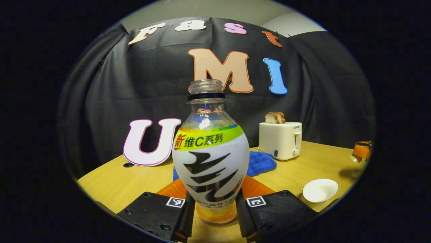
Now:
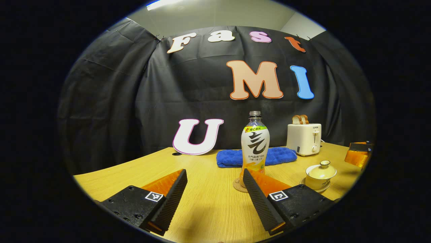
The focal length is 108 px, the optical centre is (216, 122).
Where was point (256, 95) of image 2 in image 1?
[220, 88]
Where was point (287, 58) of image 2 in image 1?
[260, 50]
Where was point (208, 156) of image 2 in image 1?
[164, 167]
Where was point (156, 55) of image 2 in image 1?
[116, 47]
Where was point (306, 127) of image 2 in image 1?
[285, 126]
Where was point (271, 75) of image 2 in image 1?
[241, 66]
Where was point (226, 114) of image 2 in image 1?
[183, 113]
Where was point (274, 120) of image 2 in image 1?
[242, 119]
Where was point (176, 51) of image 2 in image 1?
[138, 41]
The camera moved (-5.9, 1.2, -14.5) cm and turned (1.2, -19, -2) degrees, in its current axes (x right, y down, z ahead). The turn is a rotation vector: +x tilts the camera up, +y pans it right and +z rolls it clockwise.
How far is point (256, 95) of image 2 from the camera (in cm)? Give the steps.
Same point in image 1: (220, 88)
Lens distortion: too large to triangulate
Estimated depth ≈ 74.0 cm
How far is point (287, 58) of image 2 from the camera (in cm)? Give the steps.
Same point in image 1: (260, 50)
Lens distortion: too large to triangulate
Estimated depth ≈ 65.3 cm
